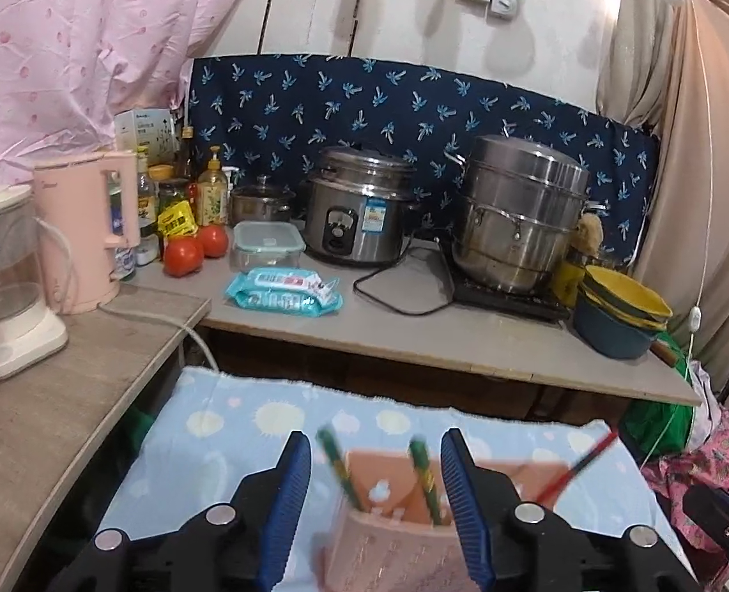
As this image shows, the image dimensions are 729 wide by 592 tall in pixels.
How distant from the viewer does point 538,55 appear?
3.242 feet

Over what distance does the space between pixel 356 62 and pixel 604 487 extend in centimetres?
111.0

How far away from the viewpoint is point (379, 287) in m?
0.84

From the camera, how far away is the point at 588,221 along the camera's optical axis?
33.87 inches

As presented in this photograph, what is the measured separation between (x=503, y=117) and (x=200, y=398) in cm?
101.6

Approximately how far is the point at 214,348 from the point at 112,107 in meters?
0.68

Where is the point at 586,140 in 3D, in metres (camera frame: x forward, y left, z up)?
(0.978, -0.656, 0.483)

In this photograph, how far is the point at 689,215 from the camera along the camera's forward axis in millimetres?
863

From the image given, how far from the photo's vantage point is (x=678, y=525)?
1.985 ft

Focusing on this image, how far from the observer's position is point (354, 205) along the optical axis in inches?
32.84

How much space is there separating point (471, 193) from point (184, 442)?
71.4 centimetres

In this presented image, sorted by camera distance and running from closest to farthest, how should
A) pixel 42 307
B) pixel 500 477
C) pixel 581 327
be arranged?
pixel 500 477 → pixel 42 307 → pixel 581 327

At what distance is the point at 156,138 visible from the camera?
0.93m

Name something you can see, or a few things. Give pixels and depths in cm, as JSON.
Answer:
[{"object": "steel steamer pot", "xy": [521, 216], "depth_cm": 73.7}, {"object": "counter", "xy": [437, 350], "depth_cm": 64.2}, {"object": "wipes pack", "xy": [284, 296], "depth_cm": 66.4}, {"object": "pink perforated holder", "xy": [393, 561], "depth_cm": 22.4}, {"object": "pink kettle", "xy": [83, 229], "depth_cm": 47.9}, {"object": "rice cooker", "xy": [358, 216], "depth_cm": 84.2}]

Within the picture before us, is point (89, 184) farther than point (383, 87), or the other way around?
point (383, 87)

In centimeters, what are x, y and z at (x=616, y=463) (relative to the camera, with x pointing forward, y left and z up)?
(46.9, -38.8, -24.7)

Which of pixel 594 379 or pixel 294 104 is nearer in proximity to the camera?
pixel 594 379

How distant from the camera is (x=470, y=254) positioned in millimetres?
837
